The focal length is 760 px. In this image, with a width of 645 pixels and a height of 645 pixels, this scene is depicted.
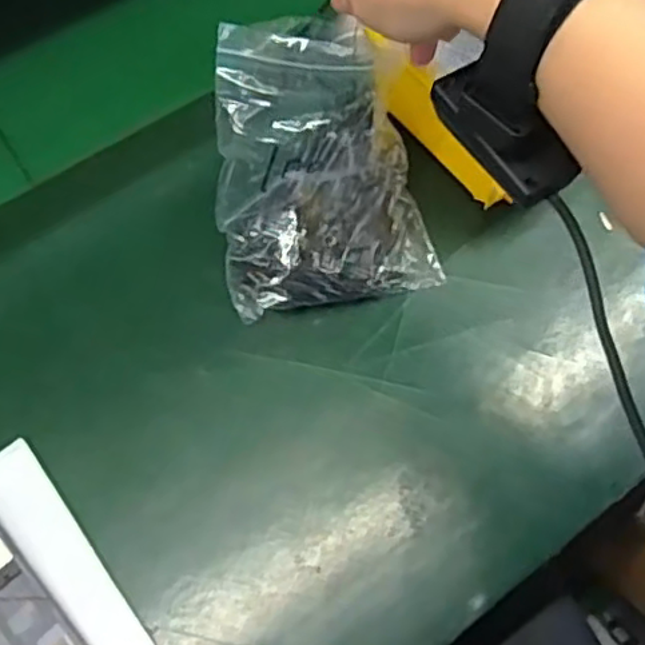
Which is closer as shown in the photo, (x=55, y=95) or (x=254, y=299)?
(x=254, y=299)

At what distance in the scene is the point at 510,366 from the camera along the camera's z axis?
0.476m

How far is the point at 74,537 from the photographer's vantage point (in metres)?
0.431

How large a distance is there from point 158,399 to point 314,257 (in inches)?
5.14

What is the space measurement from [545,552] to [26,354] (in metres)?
0.331

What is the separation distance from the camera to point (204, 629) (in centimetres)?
41.0

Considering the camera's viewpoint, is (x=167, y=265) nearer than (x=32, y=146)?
Yes

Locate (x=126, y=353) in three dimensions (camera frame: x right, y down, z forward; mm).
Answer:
(-123, 19, 481)

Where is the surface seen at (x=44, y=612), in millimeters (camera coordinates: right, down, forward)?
(-148, 154, 411)

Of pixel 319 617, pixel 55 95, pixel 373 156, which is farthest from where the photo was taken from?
pixel 55 95

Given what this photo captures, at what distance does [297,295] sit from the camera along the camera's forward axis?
0.474 m

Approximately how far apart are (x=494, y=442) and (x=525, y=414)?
27mm

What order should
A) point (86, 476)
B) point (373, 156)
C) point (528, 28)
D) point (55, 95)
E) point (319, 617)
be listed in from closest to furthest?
point (528, 28) → point (319, 617) → point (86, 476) → point (373, 156) → point (55, 95)

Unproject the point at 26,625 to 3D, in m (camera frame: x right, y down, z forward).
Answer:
(-0.156, 0.160, 0.409)

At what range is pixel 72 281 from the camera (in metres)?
0.490

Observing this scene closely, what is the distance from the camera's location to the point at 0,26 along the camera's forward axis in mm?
764

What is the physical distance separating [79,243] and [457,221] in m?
0.250

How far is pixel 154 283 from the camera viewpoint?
491 mm

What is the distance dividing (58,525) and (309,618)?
0.150 metres

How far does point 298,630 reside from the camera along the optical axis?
40.5cm

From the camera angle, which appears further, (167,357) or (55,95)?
(55,95)

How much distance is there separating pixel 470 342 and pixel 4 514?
0.960ft

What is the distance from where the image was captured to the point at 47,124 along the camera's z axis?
1.832 feet
